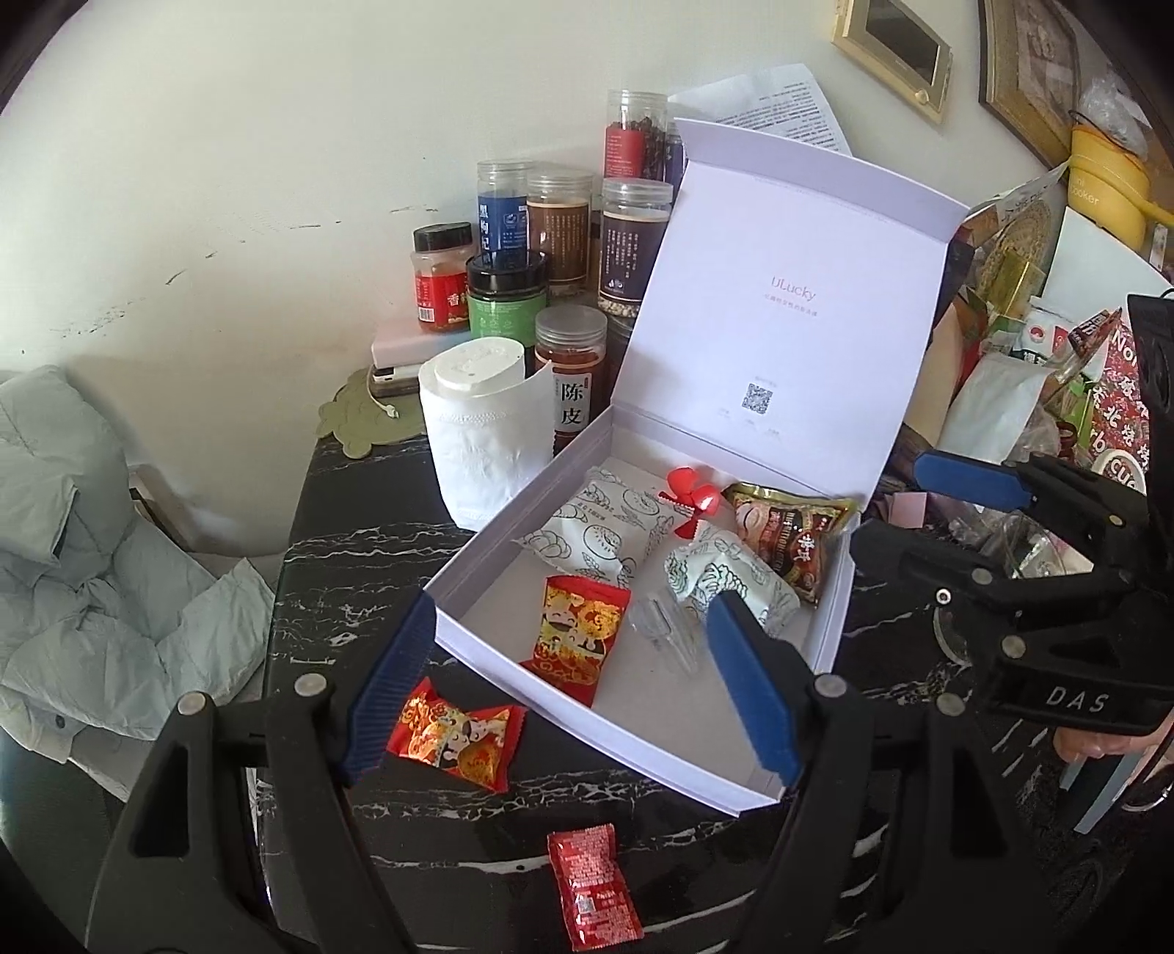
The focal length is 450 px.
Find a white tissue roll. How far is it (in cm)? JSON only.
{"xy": [486, 415], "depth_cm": 26.4}
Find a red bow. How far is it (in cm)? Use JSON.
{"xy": [695, 494], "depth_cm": 33.2}
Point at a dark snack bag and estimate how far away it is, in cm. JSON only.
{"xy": [784, 528], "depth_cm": 29.3}
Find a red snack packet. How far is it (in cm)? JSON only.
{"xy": [585, 856], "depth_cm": 17.5}
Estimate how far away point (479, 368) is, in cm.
27.5
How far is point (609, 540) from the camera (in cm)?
28.4
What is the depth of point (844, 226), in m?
0.26
